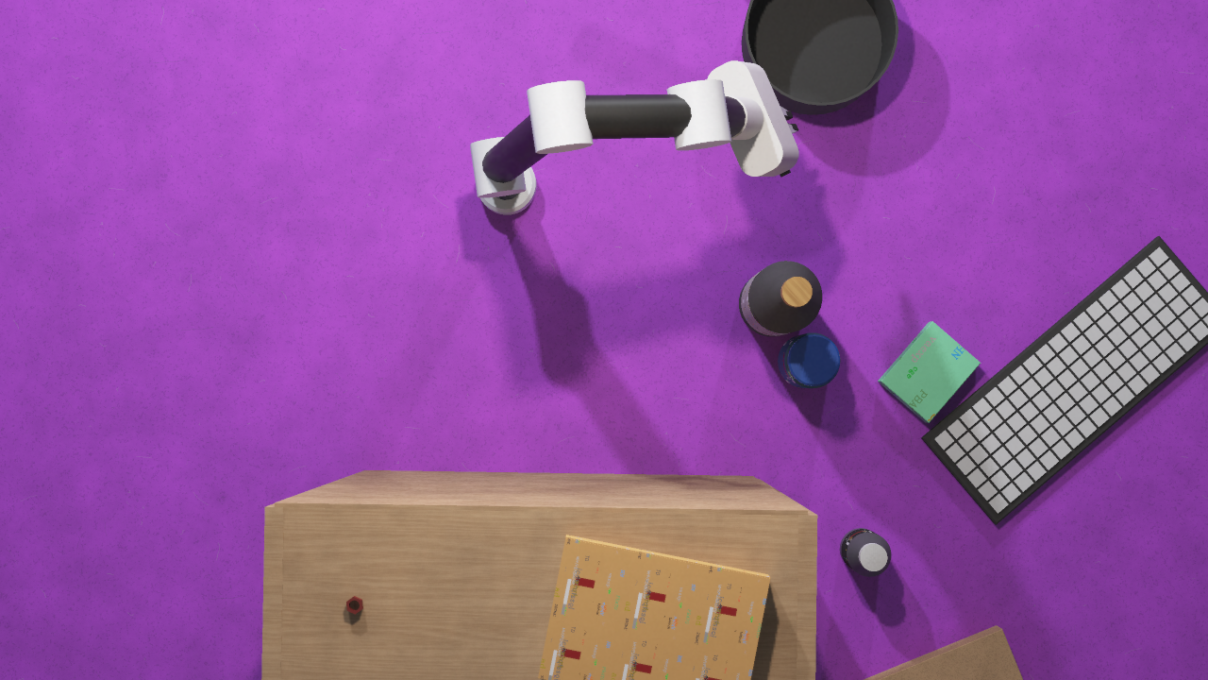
The estimated depth of the bottle near (865, 552) from the camera is 2.13 m.
The camera is separated from the keyboard near (1074, 381) by 2.23 m.
From the lens, point (1156, 345) is about 2.23 m away.
